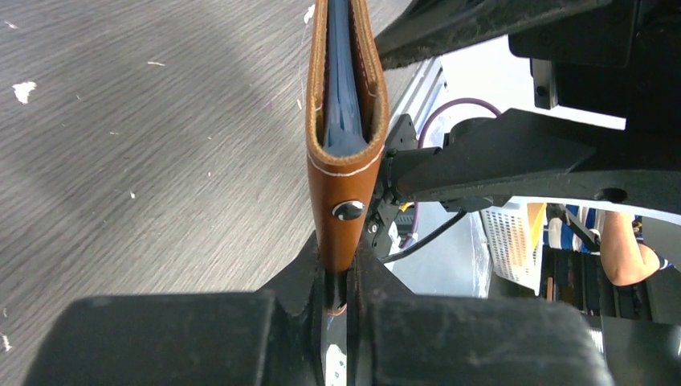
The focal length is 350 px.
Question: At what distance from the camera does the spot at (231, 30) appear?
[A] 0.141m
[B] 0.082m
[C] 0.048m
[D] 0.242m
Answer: D

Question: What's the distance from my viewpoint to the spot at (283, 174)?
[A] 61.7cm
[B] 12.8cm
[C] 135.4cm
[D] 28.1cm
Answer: D

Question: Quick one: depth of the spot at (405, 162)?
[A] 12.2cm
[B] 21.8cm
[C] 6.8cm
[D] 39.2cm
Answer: D

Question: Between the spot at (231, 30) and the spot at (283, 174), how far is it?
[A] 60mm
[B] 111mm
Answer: B

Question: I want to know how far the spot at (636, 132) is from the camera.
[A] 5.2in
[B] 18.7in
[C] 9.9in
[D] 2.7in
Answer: A

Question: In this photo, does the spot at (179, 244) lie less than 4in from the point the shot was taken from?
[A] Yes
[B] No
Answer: B

